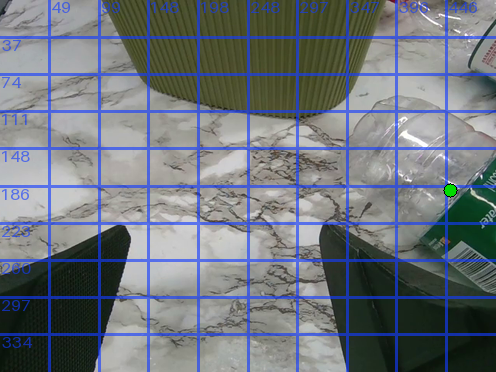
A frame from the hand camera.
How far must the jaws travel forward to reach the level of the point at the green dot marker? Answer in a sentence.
To be level with the point at the green dot marker, the gripper must still advance 2 centimetres.
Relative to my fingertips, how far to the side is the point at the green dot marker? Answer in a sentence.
Measured left/right from the fingertips, the point at the green dot marker sits 11 centimetres right.
